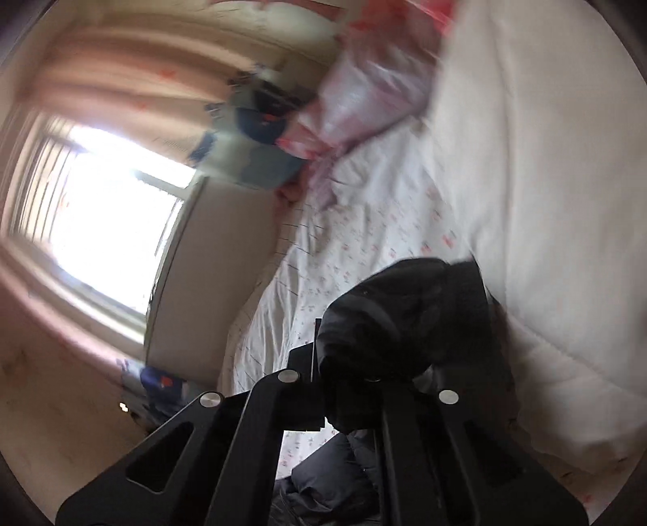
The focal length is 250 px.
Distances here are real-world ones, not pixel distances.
1. Pixel [176, 119] from pixel [165, 360], distance?
approx. 0.972 metres
2. Pixel [220, 167] from pixel [340, 359], distance?
approx. 0.846 metres
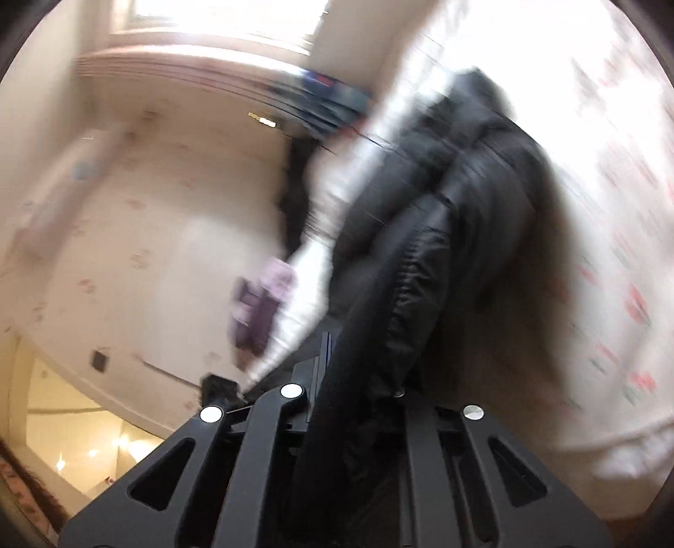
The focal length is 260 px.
3. Pixel [195, 137] from pixel [118, 278], distance?
approx. 1.020 metres
4. Pixel [289, 281] from pixel [146, 122], distance?
approx. 1.702 metres
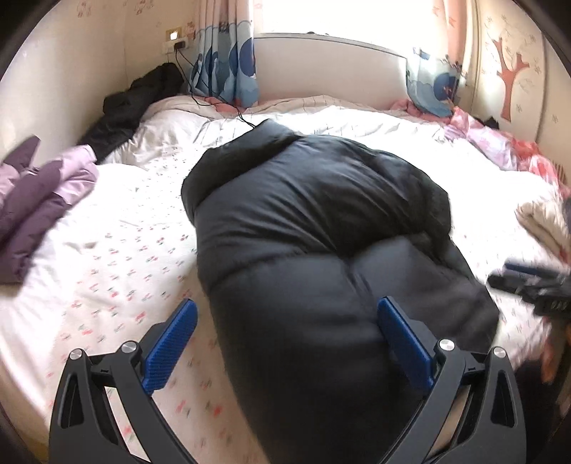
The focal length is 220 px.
5. Pixel [295, 277] from pixel [235, 176], distance?
approx. 0.141 metres
6. Pixel [313, 217] from pixel [267, 60], distance?
approx. 1.069 metres
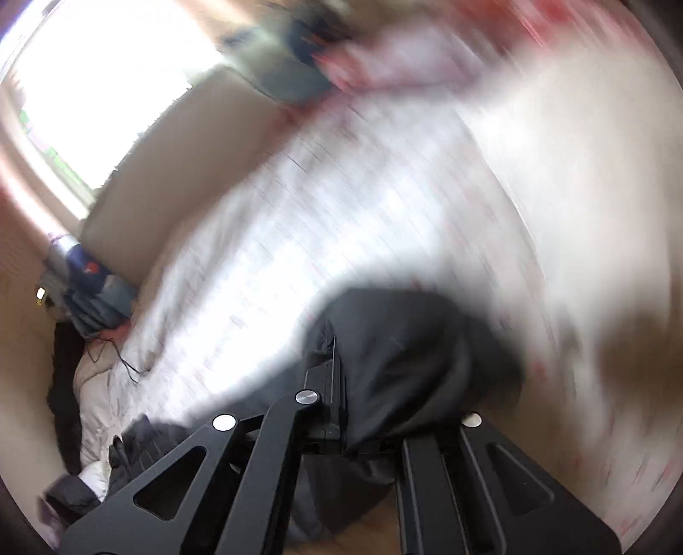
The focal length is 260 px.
7. Pixel [201, 108] from pixel [187, 152], distance?
approx. 0.161 metres
8. Pixel [201, 246] from pixel [246, 214], distance?
approx. 0.159 metres
